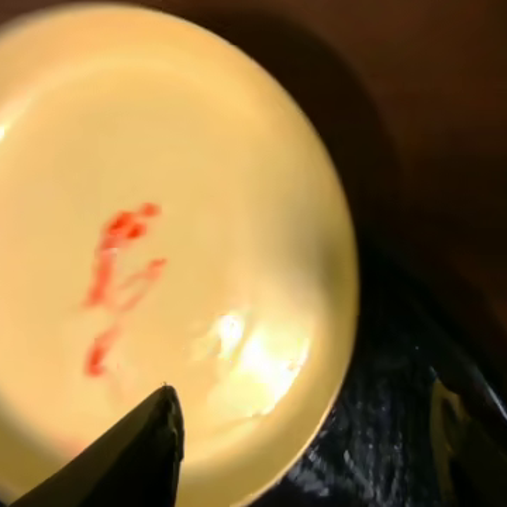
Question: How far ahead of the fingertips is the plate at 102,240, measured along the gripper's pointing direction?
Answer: ~95 millimeters

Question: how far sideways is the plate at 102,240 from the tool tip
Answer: left: 77 millimeters

